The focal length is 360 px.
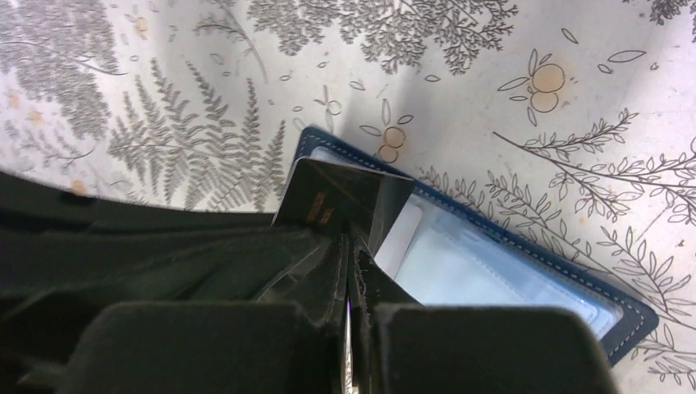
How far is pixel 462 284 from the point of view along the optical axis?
0.16 m

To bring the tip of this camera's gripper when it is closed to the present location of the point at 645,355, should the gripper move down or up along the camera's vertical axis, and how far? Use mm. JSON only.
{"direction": "down", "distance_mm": 41}

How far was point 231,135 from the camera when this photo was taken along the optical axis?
0.20 m

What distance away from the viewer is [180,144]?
215 mm

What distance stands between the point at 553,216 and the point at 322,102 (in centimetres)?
10.9

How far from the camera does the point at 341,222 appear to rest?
0.490ft

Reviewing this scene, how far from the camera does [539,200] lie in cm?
13.6

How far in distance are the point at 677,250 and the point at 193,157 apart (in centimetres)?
23.2

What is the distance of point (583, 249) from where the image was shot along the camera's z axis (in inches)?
5.28

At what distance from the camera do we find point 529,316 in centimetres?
3.3

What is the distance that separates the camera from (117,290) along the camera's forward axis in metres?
0.10

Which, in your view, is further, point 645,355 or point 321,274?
point 645,355

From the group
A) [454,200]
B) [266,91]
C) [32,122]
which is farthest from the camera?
[32,122]

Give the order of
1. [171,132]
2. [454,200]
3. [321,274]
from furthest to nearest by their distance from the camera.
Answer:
1. [171,132]
2. [454,200]
3. [321,274]

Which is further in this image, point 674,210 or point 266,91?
point 266,91

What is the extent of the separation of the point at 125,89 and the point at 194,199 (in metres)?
0.08

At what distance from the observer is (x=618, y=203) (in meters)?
0.12

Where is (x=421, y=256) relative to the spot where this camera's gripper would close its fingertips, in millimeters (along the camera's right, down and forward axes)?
(33, 7, 13)

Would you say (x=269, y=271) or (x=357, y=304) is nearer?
(x=357, y=304)

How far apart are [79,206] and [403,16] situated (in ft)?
0.43

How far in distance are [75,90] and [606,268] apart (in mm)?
328

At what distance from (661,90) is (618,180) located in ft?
0.10

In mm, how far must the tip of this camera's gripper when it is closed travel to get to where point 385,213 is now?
22

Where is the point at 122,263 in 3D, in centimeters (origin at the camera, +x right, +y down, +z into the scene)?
(-6.5, 1.8, 10.1)

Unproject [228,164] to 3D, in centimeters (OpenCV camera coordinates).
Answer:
(-7.0, -2.1, 20.2)

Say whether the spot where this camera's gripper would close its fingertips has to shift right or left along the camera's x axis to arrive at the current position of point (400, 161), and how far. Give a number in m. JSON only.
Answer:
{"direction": "right", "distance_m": 0.022}

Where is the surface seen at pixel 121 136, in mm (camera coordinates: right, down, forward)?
(-156, -44, 238)
